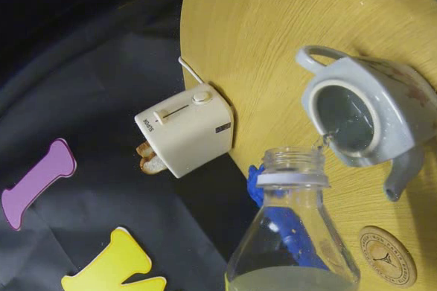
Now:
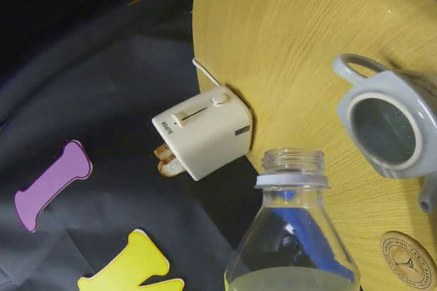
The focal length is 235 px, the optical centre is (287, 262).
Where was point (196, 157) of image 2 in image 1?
[178, 154]
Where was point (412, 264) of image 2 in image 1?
[390, 259]
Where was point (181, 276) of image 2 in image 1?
[163, 274]
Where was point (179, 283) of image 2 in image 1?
[161, 281]
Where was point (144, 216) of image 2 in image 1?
[125, 213]
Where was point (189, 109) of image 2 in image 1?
[171, 106]
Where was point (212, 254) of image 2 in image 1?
[194, 251]
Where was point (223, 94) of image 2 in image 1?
[205, 92]
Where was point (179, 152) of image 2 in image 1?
[160, 149]
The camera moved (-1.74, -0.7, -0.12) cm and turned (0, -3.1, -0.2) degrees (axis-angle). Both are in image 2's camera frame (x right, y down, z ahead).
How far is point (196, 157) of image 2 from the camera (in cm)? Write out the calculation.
Same point in image 1: (178, 154)
Lens distortion: too large to triangulate
Estimated depth ≈ 33.9 cm
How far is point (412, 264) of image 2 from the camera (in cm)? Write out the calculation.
Same point in image 1: (390, 259)
Lens distortion: too large to triangulate
Estimated depth ≈ 31.3 cm
